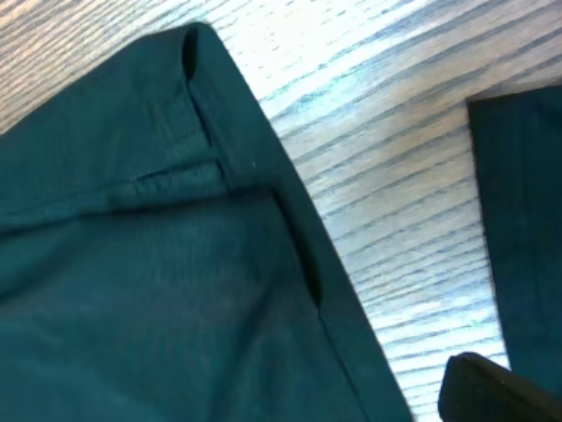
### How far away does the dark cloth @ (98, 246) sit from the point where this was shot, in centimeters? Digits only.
26.1

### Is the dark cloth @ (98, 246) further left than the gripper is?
yes

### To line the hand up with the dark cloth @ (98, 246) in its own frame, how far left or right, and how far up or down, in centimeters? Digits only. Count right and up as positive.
(-6.6, -6.0)

